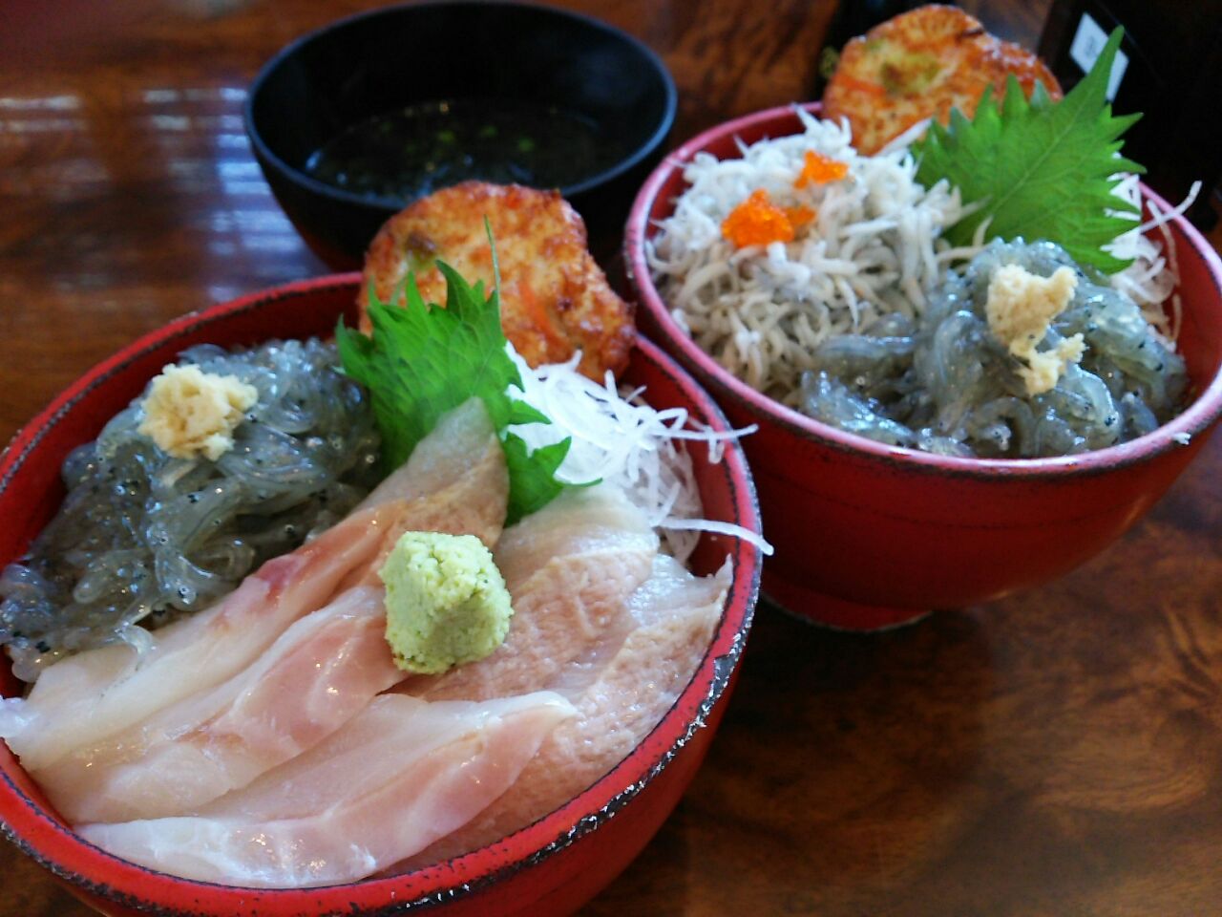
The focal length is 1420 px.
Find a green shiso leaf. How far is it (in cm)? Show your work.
Position in the image: (448, 376)
Edge pixels: (369, 288), (558, 492)
Size in pixels = √((558 - 369)² + (492 - 288)²) = 278 px
True size ≈ 5.1 cm
Depth = focal length · true size / size in pixels = 1420 · 5.1 / 278 = 26.1 cm
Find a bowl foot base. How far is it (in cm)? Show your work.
Position in the image: (834, 607)
Edge pixels: (762, 590), (916, 623)
Size in pixels = √((916 - 762)² + (623 - 590)²) = 157 px
True size ≈ 3.3 cm
Depth = focal length · true size / size in pixels = 1420 · 3.3 / 157 = 29.8 cm
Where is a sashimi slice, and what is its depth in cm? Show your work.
Position in the image: (351, 795)
Edge pixels: (123, 857), (571, 714)
Size in pixels = √((571 - 123)² + (857 - 714)²) = 470 px
True size ≈ 7.3 cm
Depth = focal length · true size / size in pixels = 1420 · 7.3 / 470 = 22.1 cm
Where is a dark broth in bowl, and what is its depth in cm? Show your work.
Position in the image: (462, 148)
Edge pixels: (305, 162), (614, 140)
Size in pixels = √((614 - 305)² + (162 - 140)²) = 310 px
True size ≈ 8.4 cm
Depth = focal length · true size / size in pixels = 1420 · 8.4 / 310 = 38.5 cm
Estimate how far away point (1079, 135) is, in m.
0.306
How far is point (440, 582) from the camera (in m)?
0.226
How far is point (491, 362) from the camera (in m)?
0.256
